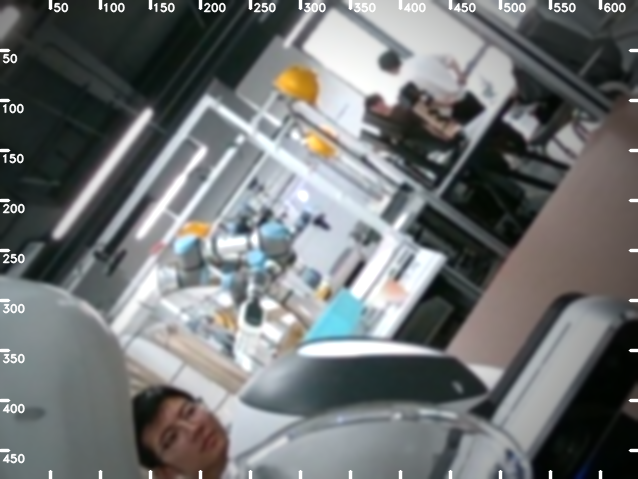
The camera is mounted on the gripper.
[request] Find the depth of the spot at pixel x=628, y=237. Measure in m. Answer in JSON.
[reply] {"answer_m": 0.93}
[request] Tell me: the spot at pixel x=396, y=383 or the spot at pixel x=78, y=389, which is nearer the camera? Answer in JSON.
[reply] {"answer": "spot at pixel x=396, y=383"}
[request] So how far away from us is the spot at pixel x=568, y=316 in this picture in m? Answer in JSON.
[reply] {"answer_m": 0.30}
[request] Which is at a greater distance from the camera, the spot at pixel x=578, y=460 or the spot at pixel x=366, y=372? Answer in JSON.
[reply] {"answer": "spot at pixel x=366, y=372"}
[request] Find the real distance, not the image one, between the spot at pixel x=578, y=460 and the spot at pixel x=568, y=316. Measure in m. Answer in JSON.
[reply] {"answer_m": 0.05}
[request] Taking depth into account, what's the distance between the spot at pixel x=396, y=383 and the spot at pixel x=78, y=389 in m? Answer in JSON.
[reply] {"answer_m": 0.23}
